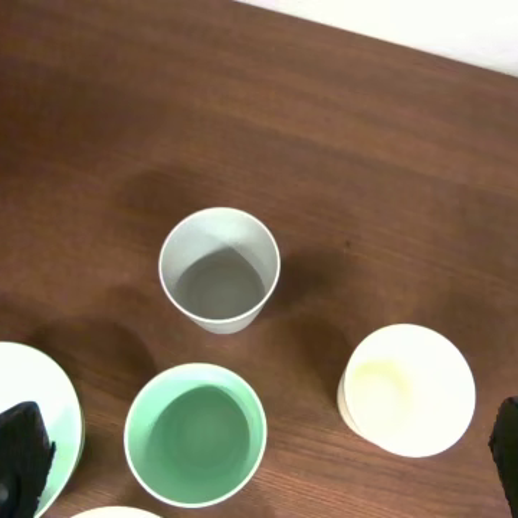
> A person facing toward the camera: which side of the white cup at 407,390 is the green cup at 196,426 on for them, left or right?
Right.
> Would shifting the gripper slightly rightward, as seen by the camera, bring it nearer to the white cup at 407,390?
Yes.
